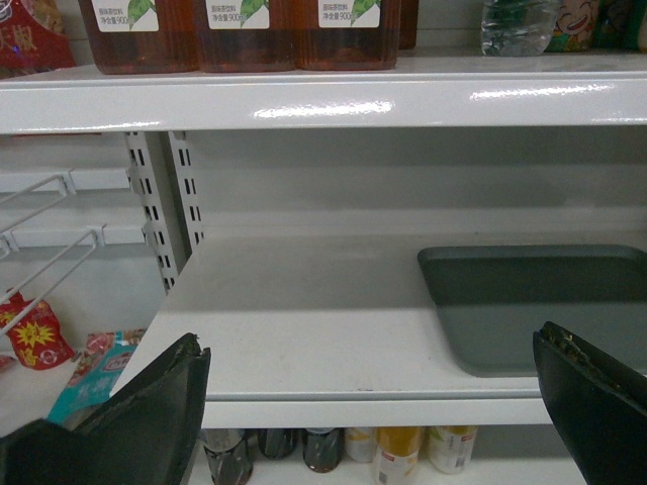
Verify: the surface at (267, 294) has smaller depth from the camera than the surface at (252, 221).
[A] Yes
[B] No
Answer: A
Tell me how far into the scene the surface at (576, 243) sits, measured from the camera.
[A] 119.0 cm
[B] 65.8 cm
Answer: B
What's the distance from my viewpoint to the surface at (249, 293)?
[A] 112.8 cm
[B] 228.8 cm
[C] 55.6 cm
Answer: C
